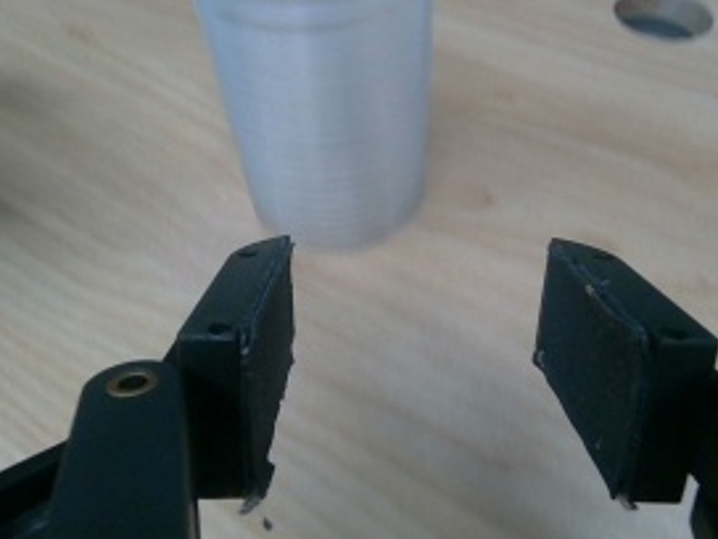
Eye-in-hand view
Seen from the camera, pixel (349, 328) lies at a depth of 20 cm.
The straight-line distance between pixel (695, 437) and pixel (43, 93) is 31 cm.
Comparing how far pixel (695, 437) and pixel (304, 143) are from the camera, the nearer is pixel (695, 437).
The distance from pixel (605, 445) to pixel (326, 405) is 12 cm.
Measured from the camera, pixel (170, 72) is 29 cm away.
In the comparison between pixel (326, 405) and pixel (605, 445), the closer to the camera is pixel (605, 445).
The photo places pixel (43, 93) at a depth of 29 cm.
A straight line from pixel (304, 143) to pixel (170, 72) would be 15 cm long.
